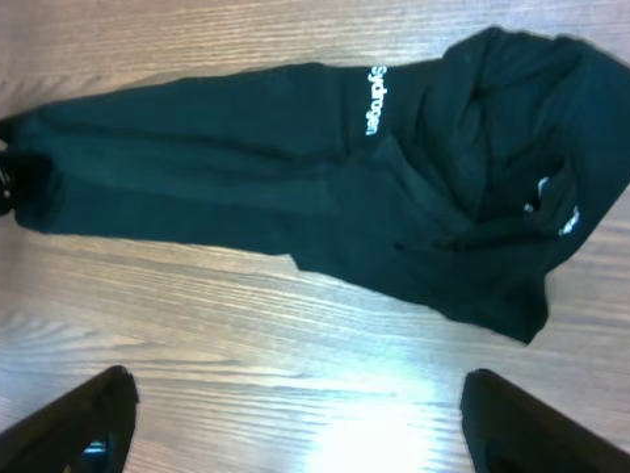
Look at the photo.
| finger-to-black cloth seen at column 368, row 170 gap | 9.9 in |
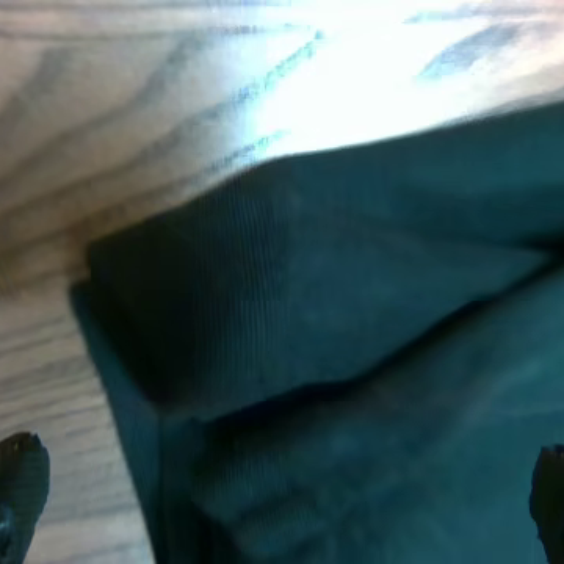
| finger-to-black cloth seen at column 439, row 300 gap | 2.9 in |
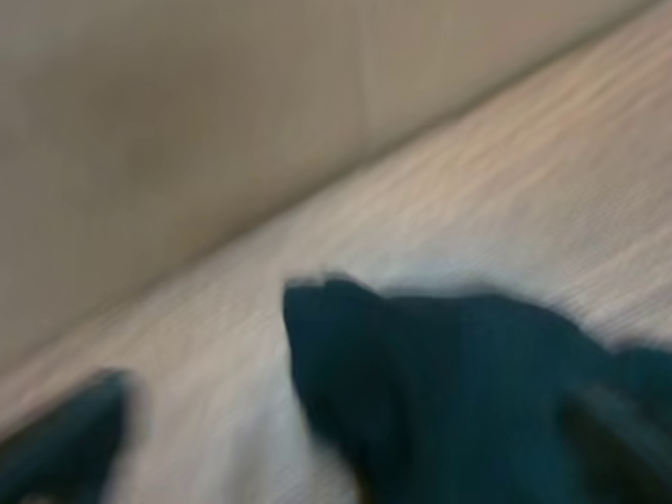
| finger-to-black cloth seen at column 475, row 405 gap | 7.4 in |
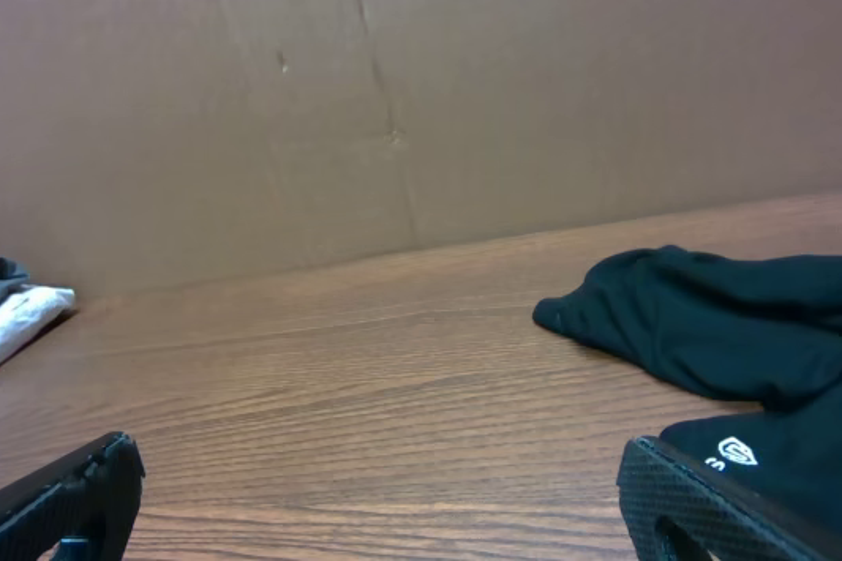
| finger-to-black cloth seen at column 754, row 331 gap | 14.1 in |
